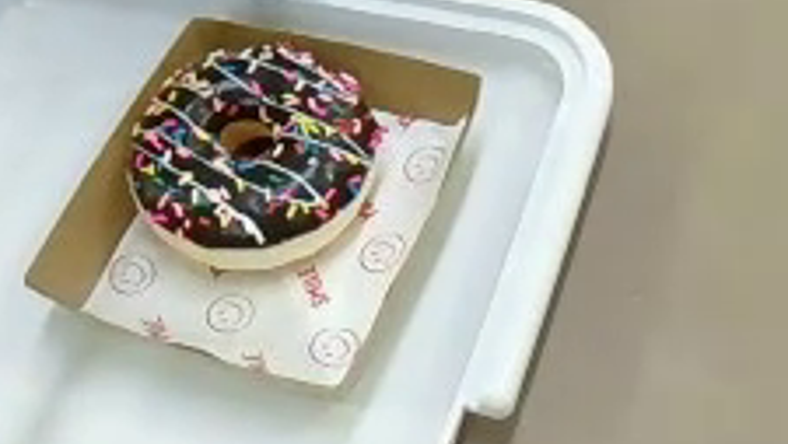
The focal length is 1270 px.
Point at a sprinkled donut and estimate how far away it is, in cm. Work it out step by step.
Pixel: (253, 145)
Edge pixels: (197, 256), (308, 53)
Span in the image = √((308 − 197)² + (256 − 53)²) = 231 px
Physical span ≈ 9.1 cm
Depth = focal length × physical span ÷ span in the image = 1270 × 9.1 ÷ 231 = 50.0 cm
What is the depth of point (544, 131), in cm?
47.5
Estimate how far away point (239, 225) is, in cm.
45.5
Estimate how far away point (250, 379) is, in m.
0.451
